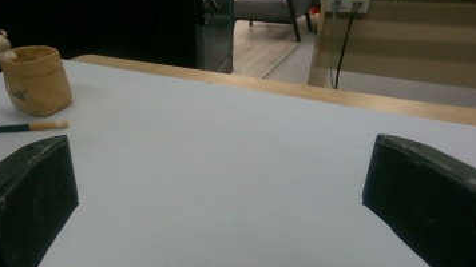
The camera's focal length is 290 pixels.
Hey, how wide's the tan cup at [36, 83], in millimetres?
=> 79
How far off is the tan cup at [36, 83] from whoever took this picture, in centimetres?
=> 37.1
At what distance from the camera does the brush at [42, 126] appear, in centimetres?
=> 36.6
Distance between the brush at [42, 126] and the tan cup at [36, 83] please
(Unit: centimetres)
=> 5.7
